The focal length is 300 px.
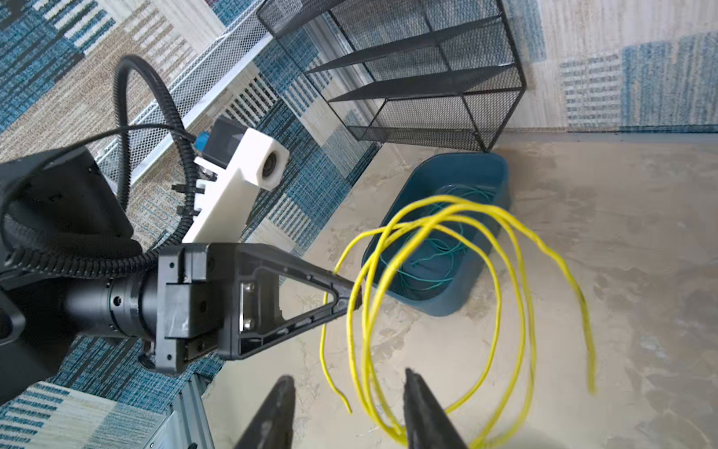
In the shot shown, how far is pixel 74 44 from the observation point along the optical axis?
0.449m

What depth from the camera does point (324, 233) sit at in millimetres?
695

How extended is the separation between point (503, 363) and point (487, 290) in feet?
0.288

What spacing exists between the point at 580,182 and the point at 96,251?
52.4cm

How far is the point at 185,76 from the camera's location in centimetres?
50.3

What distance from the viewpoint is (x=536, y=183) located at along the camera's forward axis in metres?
0.452

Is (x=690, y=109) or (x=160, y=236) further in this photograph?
(x=160, y=236)

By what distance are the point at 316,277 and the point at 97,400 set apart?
68.9 cm

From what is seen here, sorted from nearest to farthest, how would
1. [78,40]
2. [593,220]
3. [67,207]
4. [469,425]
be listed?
[67,207] < [469,425] < [593,220] < [78,40]

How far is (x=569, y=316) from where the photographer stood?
335 millimetres

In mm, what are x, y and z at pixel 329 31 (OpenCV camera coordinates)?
(-62, -377, 622)

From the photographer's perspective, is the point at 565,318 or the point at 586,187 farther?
the point at 586,187

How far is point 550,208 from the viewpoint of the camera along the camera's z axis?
41.9 centimetres

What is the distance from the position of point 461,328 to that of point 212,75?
0.553 metres

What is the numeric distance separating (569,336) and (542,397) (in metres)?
0.068

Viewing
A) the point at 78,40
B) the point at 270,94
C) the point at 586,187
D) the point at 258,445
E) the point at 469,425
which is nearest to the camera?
the point at 258,445

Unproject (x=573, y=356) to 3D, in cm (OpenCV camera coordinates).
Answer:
(22.1, 12.7, 31.4)

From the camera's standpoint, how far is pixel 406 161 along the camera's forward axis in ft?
2.192

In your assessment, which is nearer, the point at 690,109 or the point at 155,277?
the point at 155,277

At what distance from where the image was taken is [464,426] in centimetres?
33.1

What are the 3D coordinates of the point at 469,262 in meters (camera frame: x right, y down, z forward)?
(0.137, 0.045, 0.376)

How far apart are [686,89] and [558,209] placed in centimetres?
18.4

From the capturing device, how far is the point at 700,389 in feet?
0.840
